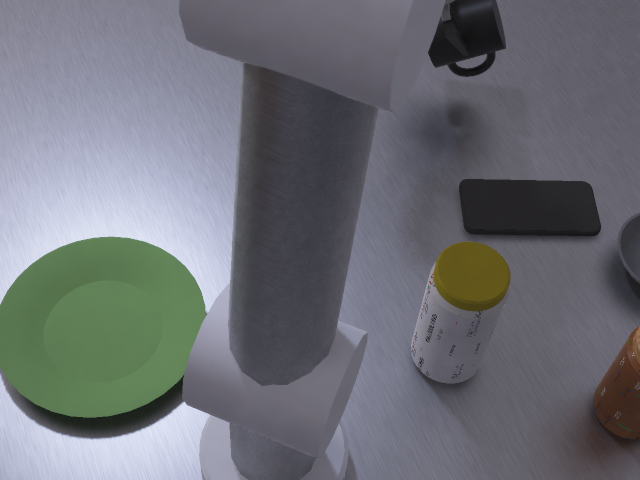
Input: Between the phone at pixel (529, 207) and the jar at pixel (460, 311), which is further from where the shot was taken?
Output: phone
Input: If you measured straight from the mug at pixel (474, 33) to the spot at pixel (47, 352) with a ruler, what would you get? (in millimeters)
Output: 560
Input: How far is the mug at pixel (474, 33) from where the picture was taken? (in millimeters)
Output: 1051
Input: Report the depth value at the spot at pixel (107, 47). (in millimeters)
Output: 1171
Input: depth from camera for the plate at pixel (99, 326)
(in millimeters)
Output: 942
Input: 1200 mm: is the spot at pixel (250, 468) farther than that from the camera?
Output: No.
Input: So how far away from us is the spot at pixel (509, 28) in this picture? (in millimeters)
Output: 1230
